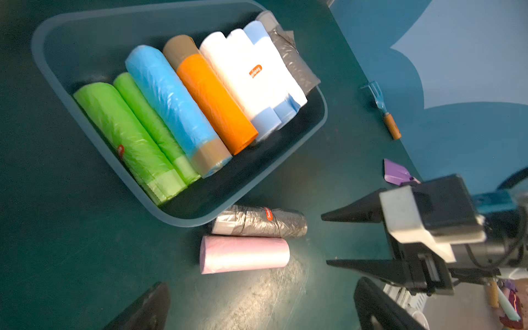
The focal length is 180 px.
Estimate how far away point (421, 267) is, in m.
0.165
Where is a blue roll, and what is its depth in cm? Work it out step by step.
Position in the image: (156, 79)
Opposite edges: (162, 118), (192, 98)
Span in the image = √((192 − 162)² + (118 − 98)²) = 36 px
Real span ≈ 4.0 cm
Depth = focal length × real span / span in the image = 180 × 4.0 / 36 = 20.0 cm
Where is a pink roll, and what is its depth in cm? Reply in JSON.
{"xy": [228, 253], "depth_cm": 23.9}
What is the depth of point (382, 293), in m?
0.080
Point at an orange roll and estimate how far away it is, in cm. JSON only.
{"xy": [231, 125], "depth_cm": 23.3}
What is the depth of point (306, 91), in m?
0.322
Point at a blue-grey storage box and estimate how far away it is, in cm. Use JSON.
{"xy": [83, 44], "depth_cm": 20.0}
